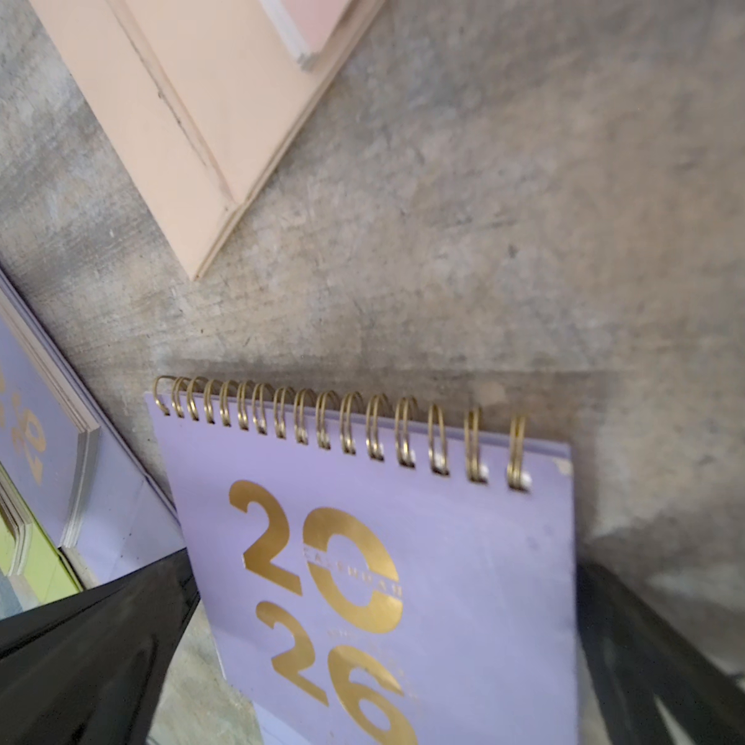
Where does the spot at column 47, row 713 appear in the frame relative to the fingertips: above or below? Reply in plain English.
The spot at column 47, row 713 appears below the fingertips in the frame.
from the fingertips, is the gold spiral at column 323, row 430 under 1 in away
no
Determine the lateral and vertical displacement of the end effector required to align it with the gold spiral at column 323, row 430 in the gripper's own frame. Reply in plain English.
Shift 0.6 in left and 0.9 in up.
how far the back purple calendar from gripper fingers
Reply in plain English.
approx 0.7 in
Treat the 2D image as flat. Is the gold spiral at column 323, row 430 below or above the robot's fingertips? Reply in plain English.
In the 2D image, the gold spiral at column 323, row 430 is above the robot's fingertips.
